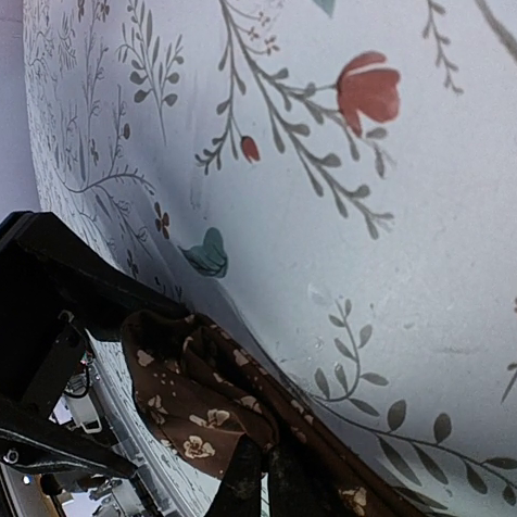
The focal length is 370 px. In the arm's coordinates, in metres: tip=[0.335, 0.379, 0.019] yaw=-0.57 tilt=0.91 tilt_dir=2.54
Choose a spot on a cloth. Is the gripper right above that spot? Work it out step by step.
Cloth: at (205, 394)
Spot straight below the gripper: (282, 431)
Offset right in the image: about -0.012 m
Offset up in the image: about 0.015 m
Image right, in the arm's axes = (cos(yaw), sin(yaw)) = (cos(-0.57), sin(-0.57)) = (0.842, -0.540)
Image up, in the arm's axes = (-sin(yaw), cos(yaw)) = (0.540, 0.842)
Move = offset right * image right + offset up * image up = -0.012 * (0.842, -0.540) + 0.015 * (0.540, 0.842) = (-0.002, 0.019) m
Target = tip + move = (0.335, 0.379) + (-0.002, 0.019) = (0.333, 0.398) m
Length of the move = sqrt((-0.002)^2 + 0.019^2) = 0.019 m
Lined up (within 0.02 m)? 0.019 < 0.02, so yes
